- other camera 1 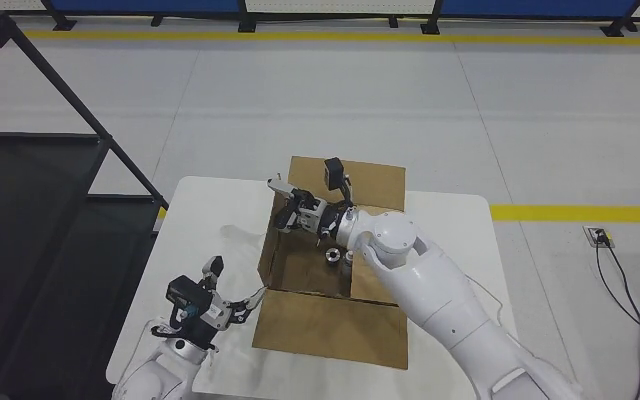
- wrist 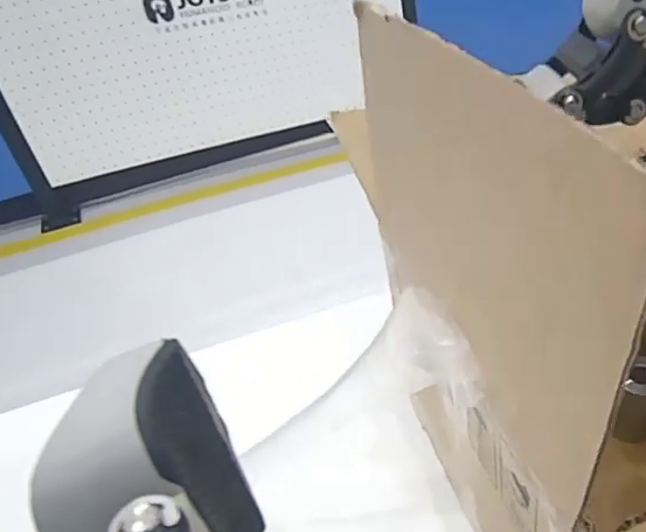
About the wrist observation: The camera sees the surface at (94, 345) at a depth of 1.75 metres.
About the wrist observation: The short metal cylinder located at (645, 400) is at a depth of 0.32 metres.
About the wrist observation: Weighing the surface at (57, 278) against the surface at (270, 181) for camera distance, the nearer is the surface at (57, 278).
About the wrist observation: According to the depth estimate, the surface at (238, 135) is 2.55 metres from the camera.
